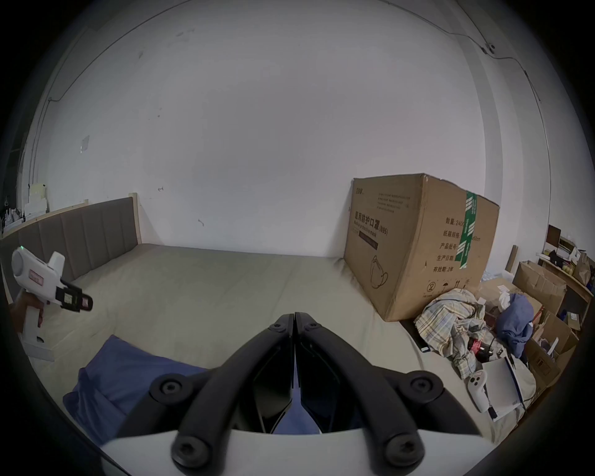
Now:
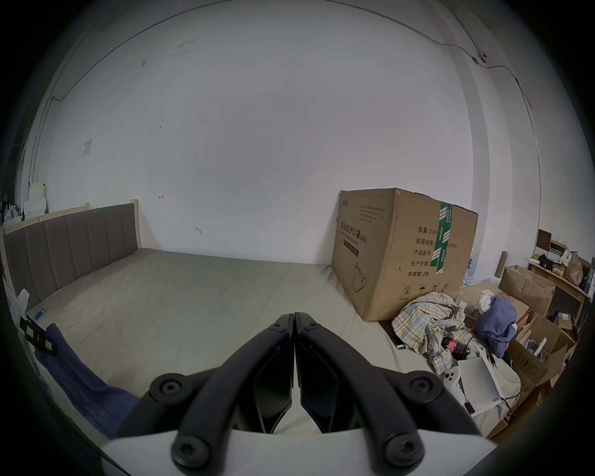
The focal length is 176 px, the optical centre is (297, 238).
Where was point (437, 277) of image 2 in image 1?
[460, 273]
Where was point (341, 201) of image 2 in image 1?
[354, 189]
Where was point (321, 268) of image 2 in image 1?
[334, 261]
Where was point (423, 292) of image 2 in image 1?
[446, 289]
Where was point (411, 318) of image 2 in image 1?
[436, 318]
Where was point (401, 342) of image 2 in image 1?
[425, 344]
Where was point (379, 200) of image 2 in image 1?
[402, 187]
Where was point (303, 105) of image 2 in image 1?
[312, 87]
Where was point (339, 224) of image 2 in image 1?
[353, 214]
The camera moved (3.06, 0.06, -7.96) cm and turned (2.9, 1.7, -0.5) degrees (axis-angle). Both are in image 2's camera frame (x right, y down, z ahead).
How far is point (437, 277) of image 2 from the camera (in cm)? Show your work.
In image 1: (460, 273)
Lens distortion: too large to triangulate
Depth by eye ≈ 56.2 cm
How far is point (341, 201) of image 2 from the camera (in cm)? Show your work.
In image 1: (354, 189)
Lens distortion: small
With the camera's turn undone = (354, 189) rotated by (-2.9, -1.7, 0.5) degrees = (348, 199)
Disparity in x = 348 - 341 = 7 px, too small to triangulate
Depth by eye ≈ 106.9 cm
